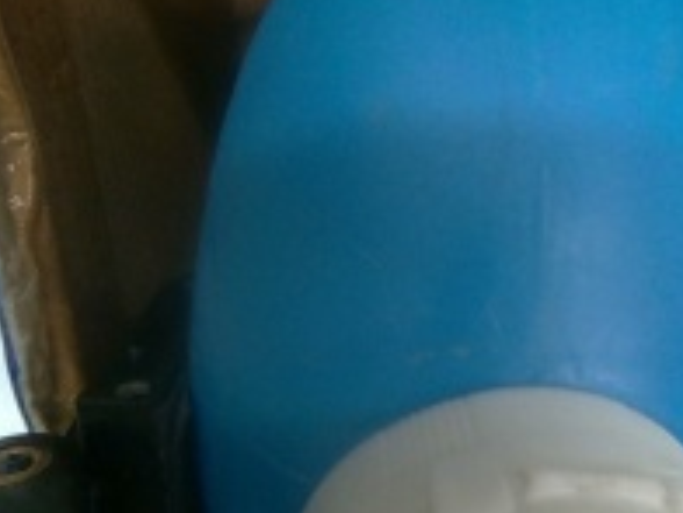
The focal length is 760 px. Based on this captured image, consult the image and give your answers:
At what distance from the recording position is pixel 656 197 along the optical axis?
0.231 feet

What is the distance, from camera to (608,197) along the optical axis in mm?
69

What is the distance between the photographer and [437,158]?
0.226 feet

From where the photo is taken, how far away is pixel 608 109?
0.229ft

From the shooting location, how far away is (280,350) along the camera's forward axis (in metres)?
0.073

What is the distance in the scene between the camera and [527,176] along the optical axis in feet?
0.224

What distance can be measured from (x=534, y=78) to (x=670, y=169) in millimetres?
16

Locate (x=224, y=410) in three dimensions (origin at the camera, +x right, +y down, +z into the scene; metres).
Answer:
(-0.012, 0.015, 0.077)

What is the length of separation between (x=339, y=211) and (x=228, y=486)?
0.031 meters

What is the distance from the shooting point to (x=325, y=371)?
0.072 meters

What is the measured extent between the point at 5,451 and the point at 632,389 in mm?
60

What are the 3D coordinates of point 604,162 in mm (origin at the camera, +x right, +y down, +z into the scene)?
(24, -9, 69)

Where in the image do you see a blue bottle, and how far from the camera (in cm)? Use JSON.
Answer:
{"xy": [472, 200], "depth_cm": 6.9}

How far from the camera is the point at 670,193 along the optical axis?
0.071m
